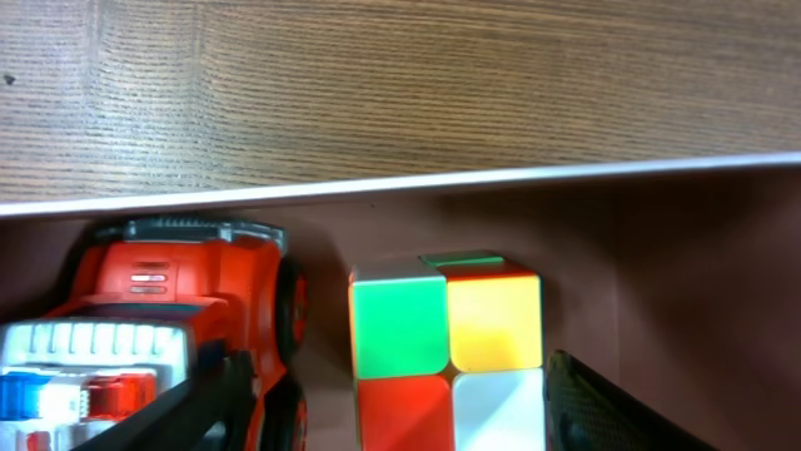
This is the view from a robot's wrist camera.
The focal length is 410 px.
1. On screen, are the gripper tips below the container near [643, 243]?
Yes.
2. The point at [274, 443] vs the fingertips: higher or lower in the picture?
The point at [274, 443] is lower in the picture.
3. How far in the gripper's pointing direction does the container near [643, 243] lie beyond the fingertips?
About 64 mm.
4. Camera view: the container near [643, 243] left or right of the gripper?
Pretty sure it's right.
